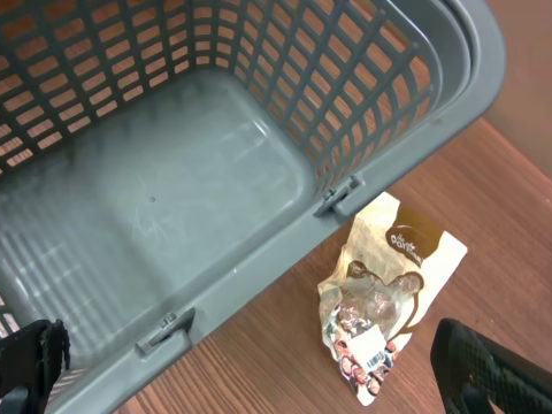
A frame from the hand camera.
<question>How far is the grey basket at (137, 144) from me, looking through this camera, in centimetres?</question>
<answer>About 44.7 centimetres.</answer>
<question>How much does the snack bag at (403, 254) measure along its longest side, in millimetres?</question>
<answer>Roughly 196 millimetres.</answer>
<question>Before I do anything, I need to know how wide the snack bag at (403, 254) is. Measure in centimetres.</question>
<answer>Probably around 11.7 centimetres.</answer>
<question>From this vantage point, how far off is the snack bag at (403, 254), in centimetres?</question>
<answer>Maybe 43.4 centimetres.</answer>
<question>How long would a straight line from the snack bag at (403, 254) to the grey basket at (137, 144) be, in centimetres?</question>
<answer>Roughly 34.0 centimetres in a straight line.</answer>
